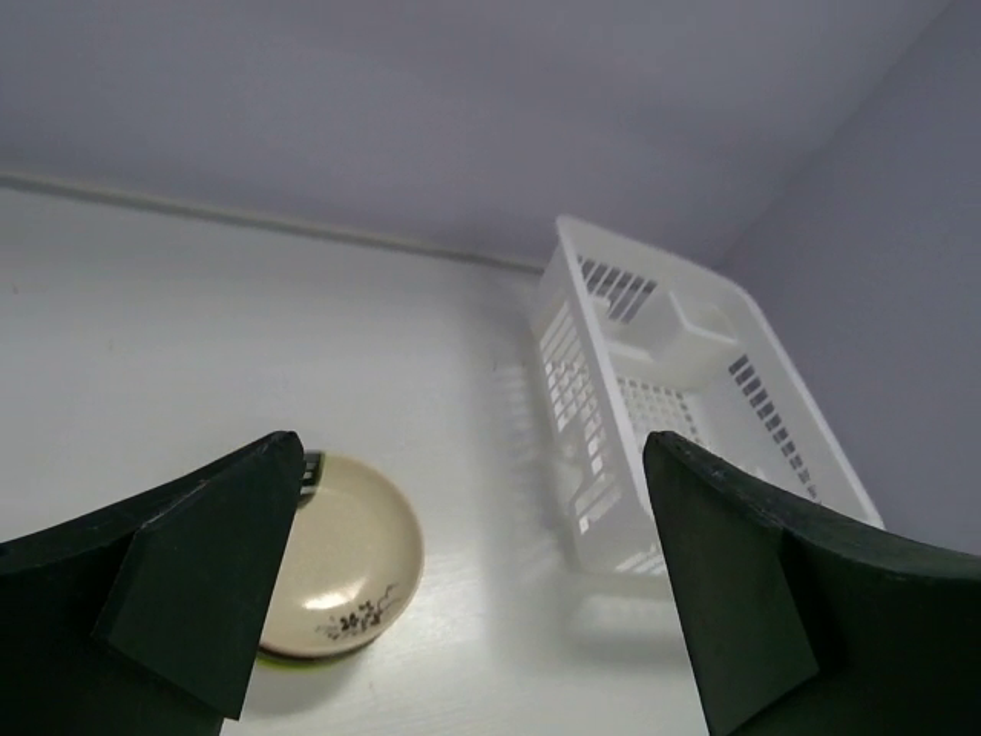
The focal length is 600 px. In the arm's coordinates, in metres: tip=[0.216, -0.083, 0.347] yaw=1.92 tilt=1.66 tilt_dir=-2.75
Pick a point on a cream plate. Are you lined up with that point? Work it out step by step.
Cream plate: pixel (353, 560)
Spot straight below the gripper: below the picture
Offset right in the picture ≈ 0.035 m
Offset up in the picture ≈ 0.123 m
Picture right, in the arm's axes = (cos(yaw), sin(yaw)) = (cos(1.92), sin(1.92)) = (-0.342, 0.940)
Picture up, in the arm's axes = (-sin(yaw), cos(yaw)) = (-0.940, -0.342)
Move = offset right · picture right + offset up · picture up = 0.035 · (-0.342, 0.940) + 0.123 · (-0.940, -0.342) = (-0.128, -0.009) m
Goal = tip + move = (0.216, -0.083) + (-0.128, -0.009) = (0.088, -0.092) m
Distance to move = √((-0.128)² + (-0.009)²) = 0.128 m
Lined up (within 0.02 m)? 0.128 ≥ 0.02, so no
